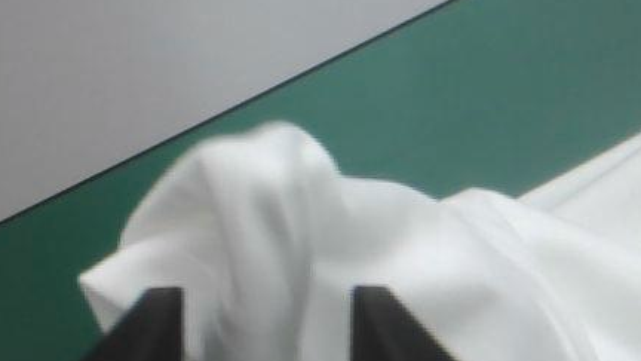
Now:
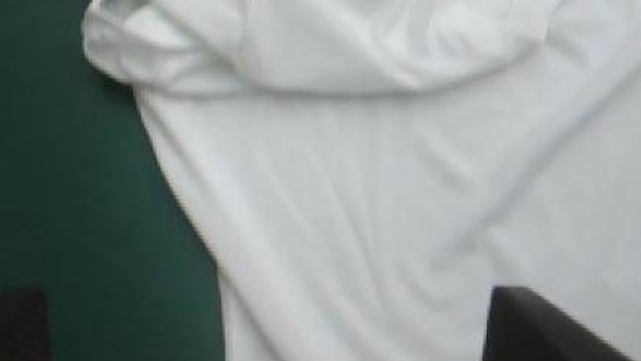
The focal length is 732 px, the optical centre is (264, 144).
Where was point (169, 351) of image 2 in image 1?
out of view
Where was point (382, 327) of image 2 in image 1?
out of view
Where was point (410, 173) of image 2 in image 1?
out of view
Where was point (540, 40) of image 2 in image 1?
out of view
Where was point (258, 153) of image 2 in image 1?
out of view
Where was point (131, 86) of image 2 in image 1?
out of view
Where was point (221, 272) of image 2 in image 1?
out of view
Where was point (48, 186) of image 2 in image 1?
out of view
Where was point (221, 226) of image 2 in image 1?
out of view
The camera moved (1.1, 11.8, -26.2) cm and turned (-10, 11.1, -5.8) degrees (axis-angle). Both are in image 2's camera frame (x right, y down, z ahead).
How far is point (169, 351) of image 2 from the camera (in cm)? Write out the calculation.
Same point in image 1: out of view, so can't triangulate
Estimated depth ≈ 42.1 cm
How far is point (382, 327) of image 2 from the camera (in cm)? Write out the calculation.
Same point in image 1: out of view, so can't triangulate
Estimated depth ≈ 42.0 cm
